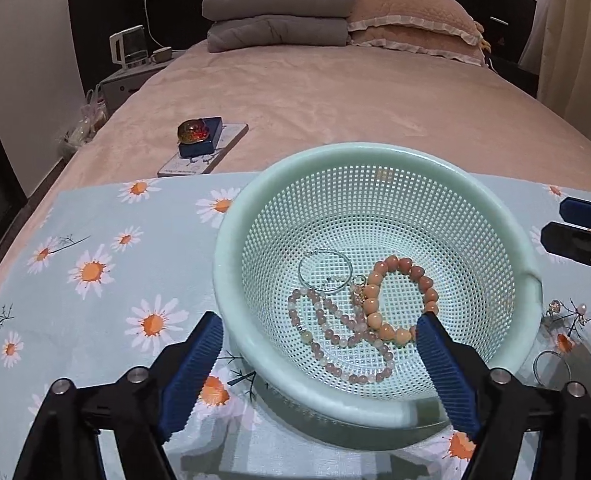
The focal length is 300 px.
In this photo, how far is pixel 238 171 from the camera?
0.365m

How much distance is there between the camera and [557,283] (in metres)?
0.221

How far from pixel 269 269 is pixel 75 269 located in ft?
0.708

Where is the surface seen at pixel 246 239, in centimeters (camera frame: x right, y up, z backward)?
(-3.2, 0.0, -19.1)

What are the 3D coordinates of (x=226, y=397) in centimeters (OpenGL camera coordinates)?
(-4.8, -10.5, -17.6)

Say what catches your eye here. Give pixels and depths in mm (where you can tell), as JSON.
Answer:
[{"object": "mint green mesh basket", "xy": [271, 223]}, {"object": "round ornament", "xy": [198, 139], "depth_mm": 374}, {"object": "thin silver hoop", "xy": [324, 264]}, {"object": "pale pink bead bracelet", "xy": [342, 338]}, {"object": "daisy-print cloth", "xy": [78, 299], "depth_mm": 224}, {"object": "orange bead bracelet", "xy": [398, 297]}]

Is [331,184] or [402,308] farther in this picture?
[331,184]

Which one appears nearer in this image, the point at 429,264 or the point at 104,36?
the point at 429,264

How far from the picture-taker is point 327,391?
0.380ft

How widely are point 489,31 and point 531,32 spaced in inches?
14.22

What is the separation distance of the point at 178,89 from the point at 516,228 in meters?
0.767

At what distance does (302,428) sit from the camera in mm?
162

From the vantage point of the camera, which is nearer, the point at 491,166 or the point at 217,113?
the point at 491,166

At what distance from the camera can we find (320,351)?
0.199 metres

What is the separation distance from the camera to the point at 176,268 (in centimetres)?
25.3

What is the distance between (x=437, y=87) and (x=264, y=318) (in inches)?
29.64

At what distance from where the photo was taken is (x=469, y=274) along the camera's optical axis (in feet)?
0.698

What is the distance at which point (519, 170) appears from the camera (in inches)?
14.32
